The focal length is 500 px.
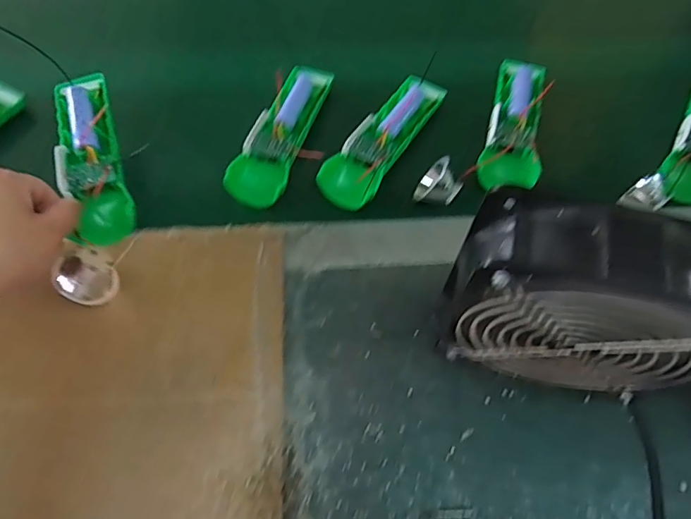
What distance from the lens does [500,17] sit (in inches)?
22.07

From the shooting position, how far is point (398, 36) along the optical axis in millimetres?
608

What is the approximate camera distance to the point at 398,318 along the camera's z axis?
0.38 m

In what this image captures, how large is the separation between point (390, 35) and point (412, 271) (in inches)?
14.00

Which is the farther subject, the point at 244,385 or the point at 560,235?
the point at 244,385

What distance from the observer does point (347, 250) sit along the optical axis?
40.7 cm

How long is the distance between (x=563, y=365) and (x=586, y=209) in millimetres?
110

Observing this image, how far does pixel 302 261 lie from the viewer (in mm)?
394

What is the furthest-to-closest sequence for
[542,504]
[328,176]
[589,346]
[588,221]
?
[328,176] → [542,504] → [589,346] → [588,221]

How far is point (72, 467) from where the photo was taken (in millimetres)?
329

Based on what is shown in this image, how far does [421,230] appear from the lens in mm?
420

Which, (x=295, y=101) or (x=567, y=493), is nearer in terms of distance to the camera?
(x=567, y=493)

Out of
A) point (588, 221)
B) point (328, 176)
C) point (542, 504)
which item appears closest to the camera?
point (588, 221)

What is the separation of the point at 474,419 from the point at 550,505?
6.9 cm

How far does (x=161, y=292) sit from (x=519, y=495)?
0.937 feet

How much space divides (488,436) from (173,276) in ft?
0.83

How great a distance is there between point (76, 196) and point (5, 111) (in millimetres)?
165

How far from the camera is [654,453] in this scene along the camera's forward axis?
0.34m

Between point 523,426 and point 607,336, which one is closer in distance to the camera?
point 607,336

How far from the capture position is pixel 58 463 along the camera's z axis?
329 millimetres

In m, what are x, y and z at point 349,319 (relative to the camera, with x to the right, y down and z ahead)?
(0.003, 0.045, 0.381)

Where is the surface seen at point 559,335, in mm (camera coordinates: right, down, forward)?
(122, 43, 288)

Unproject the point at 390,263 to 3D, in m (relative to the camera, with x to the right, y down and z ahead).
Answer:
(0.036, 0.003, 0.402)
